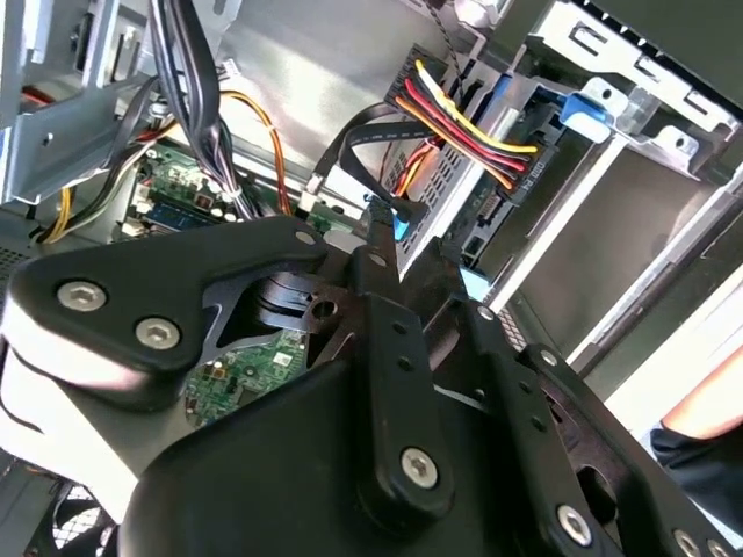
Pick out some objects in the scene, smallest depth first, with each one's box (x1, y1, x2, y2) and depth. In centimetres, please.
black flat cable: [150, 0, 219, 178]; 17.3 cm
black cable bundle: [150, 0, 260, 219]; 17.4 cm
black flat cable: [166, 0, 219, 145]; 17.7 cm
black flat cable: [339, 121, 434, 204]; 19.9 cm
black flat cable: [103, 77, 159, 168]; 21.1 cm
orange wire: [222, 91, 293, 215]; 27.7 cm
green circuit board: [135, 144, 352, 234]; 30.0 cm
green circuit board: [185, 331, 304, 427]; 39.5 cm

